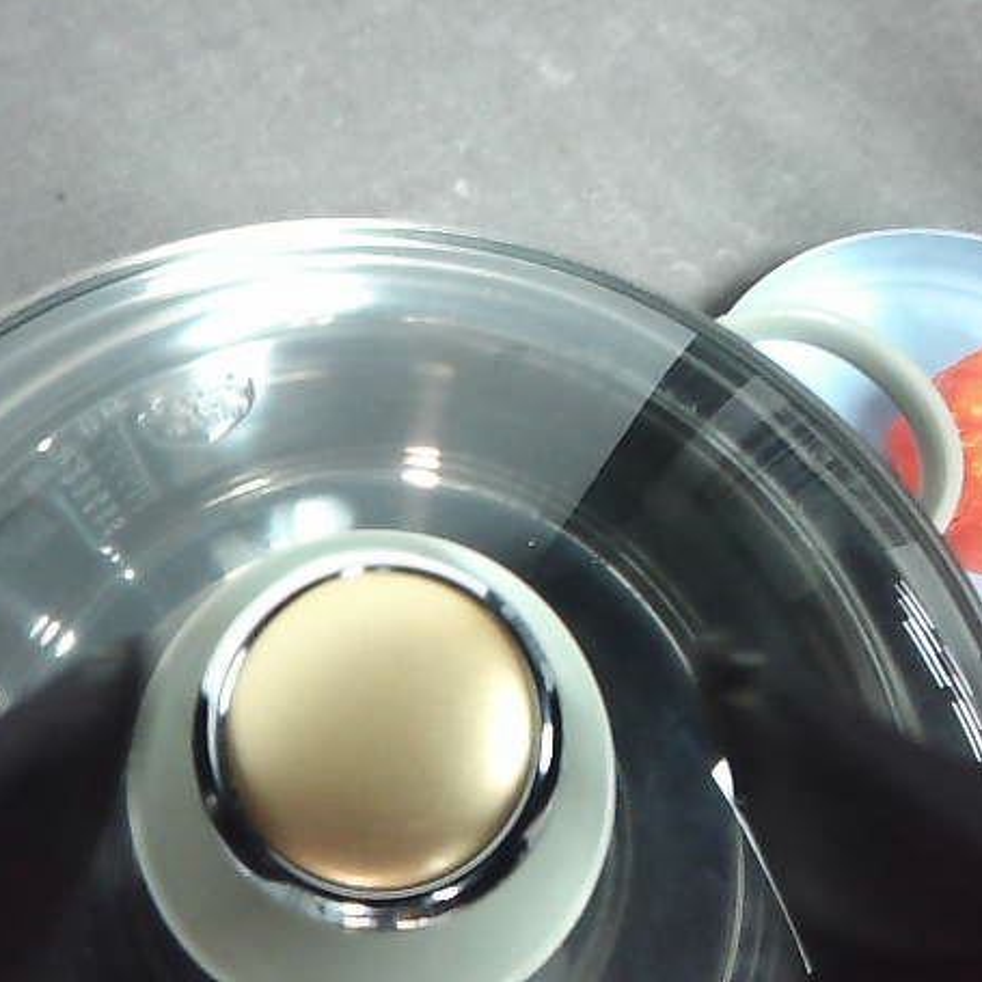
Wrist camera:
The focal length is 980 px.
How far forward of the tool tip is the plate at pixel <942, 292>, along the tool axis (mm)? Answer in JSON. Answer: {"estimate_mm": 264}
Where is the lid at pixel <238, 411> relative to my fingertips, in my own frame (mm)? Answer in JSON. Count right and down and forward as positive. Answer: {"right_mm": -41, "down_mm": -7, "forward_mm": 91}
The plate at pixel <942, 292> sideways from the fingers: how far (mm)? Answer in JSON. Count right as positive. Answer: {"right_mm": 199}
